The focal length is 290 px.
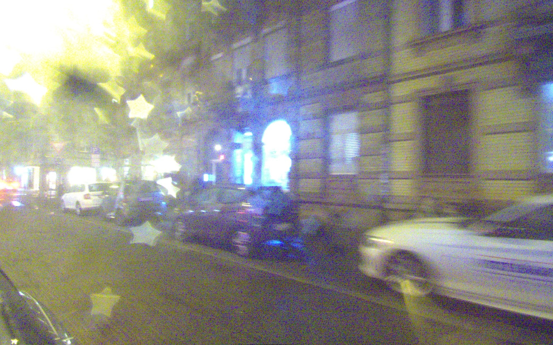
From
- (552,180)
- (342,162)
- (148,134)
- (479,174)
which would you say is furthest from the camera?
(148,134)

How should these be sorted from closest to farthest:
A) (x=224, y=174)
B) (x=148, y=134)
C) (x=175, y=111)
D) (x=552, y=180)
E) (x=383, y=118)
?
(x=552, y=180) → (x=383, y=118) → (x=224, y=174) → (x=175, y=111) → (x=148, y=134)

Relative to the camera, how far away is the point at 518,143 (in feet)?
21.5

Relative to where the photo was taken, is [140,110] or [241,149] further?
[140,110]

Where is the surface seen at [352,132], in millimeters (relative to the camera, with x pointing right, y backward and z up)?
(2662, -9471, 1236)

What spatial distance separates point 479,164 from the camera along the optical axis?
6.97m

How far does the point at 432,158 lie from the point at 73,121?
43475 millimetres

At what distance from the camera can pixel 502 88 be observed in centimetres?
674

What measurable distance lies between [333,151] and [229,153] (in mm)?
5068

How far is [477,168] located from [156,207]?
981 centimetres

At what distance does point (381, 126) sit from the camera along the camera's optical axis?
28.1 ft

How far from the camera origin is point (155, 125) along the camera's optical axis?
1775 centimetres

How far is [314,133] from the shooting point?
1011cm

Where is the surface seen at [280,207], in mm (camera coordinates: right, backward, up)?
(176, -6065, -732)

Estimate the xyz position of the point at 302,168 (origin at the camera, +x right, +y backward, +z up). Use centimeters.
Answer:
(112, -1043, 11)

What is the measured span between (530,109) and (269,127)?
8.09 meters

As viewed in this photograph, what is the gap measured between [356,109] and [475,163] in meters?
3.65

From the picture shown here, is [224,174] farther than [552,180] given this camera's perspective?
Yes

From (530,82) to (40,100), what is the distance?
49.9m

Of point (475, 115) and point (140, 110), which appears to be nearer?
point (475, 115)

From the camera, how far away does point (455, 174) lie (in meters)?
7.29

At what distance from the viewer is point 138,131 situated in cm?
1901

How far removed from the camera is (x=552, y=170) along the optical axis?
6191mm
